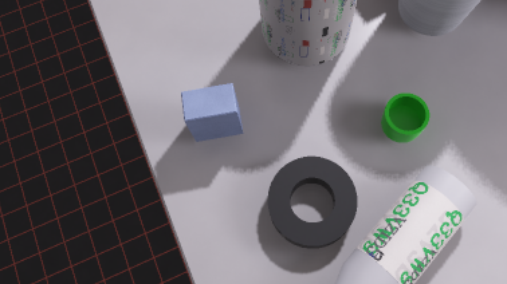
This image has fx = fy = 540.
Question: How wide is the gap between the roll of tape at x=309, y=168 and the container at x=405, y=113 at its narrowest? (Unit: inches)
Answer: 1.8

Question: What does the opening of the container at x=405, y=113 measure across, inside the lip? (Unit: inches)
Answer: 1.1

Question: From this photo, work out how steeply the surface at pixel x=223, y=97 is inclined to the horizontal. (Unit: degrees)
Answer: 0

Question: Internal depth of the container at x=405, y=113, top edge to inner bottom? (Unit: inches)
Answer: 0.7

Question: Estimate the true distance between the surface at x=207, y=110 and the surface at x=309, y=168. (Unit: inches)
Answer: 3.3

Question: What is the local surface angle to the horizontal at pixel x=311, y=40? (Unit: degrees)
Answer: 90

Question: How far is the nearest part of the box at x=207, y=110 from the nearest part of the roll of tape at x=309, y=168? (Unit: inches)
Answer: 1.7

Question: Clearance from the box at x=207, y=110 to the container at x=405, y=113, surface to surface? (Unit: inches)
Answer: 4.2

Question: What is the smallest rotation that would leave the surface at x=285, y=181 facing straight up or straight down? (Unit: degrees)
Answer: 1

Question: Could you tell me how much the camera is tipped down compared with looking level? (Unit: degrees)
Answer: 73

